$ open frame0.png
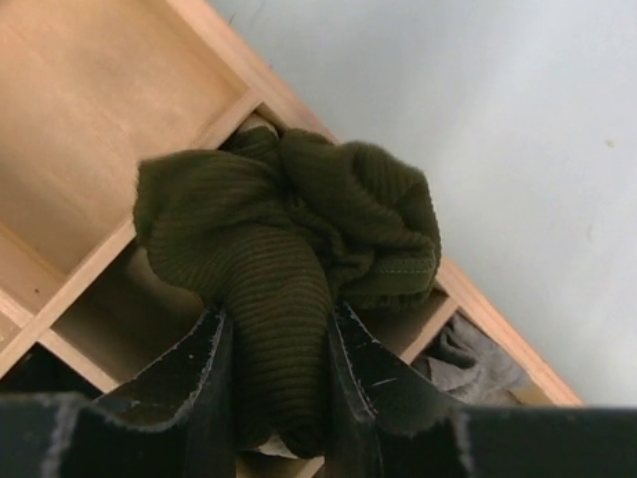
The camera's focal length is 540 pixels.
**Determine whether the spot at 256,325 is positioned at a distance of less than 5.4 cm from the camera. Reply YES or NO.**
NO.

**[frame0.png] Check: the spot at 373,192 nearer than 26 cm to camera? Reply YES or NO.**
YES.

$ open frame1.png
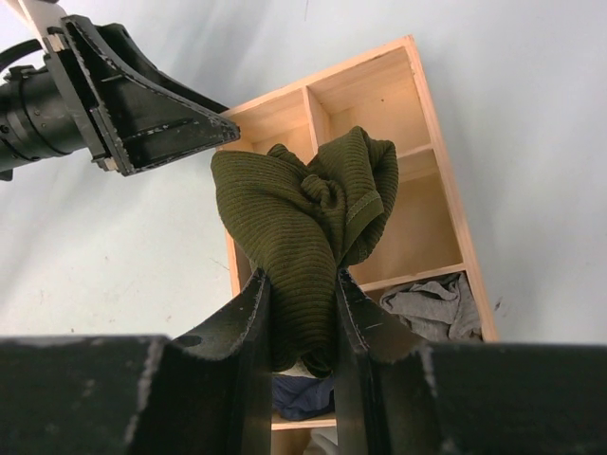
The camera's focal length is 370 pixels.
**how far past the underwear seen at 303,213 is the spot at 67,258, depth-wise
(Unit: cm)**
29.1

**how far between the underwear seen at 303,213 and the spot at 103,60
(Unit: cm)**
19.9

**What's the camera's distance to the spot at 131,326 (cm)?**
37.2

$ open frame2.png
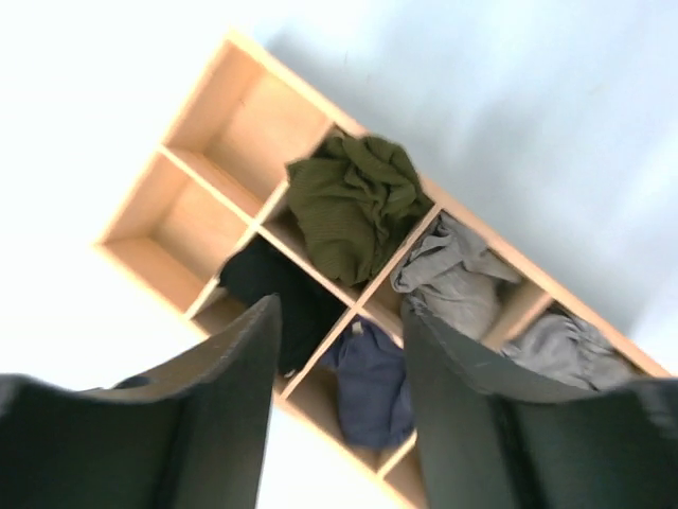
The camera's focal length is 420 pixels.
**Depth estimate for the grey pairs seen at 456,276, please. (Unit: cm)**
25.4

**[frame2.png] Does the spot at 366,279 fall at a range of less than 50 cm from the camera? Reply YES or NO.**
YES.

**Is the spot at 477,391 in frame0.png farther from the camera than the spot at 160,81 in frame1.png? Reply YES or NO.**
NO.

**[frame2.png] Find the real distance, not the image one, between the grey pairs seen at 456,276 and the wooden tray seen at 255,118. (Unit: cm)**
18.0

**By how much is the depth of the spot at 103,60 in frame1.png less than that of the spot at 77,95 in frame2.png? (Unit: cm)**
7.7

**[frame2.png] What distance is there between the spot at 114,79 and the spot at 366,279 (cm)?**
24.3

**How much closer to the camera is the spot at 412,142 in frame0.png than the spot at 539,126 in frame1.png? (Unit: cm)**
5.4

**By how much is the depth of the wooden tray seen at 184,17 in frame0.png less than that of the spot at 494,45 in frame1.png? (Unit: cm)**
14.4

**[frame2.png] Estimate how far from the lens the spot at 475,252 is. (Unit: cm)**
24.4

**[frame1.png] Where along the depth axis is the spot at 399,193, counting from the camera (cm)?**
27.3

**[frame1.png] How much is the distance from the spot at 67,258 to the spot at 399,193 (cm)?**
37.8

